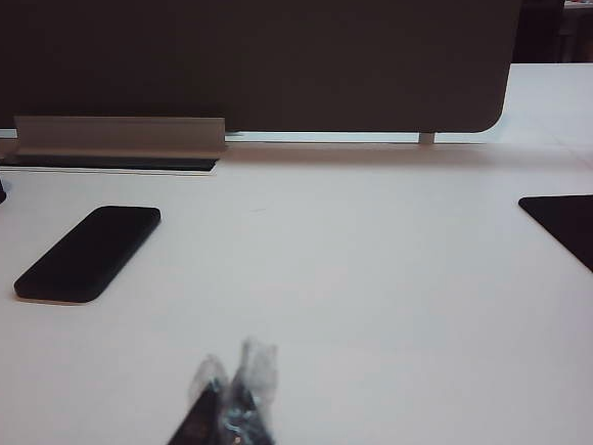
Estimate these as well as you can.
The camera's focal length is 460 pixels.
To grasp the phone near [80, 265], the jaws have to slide left.
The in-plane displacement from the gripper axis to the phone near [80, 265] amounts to 7in to the left and 8in down.
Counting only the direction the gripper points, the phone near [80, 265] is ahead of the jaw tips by 11in.
